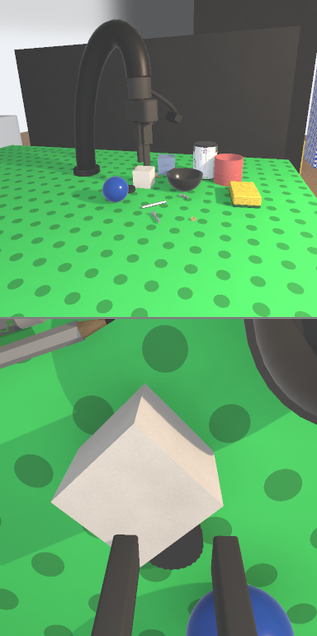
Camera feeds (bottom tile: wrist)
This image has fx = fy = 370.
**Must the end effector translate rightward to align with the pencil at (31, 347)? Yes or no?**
No

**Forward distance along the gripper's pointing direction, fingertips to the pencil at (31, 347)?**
Something like 6.5 centimeters.

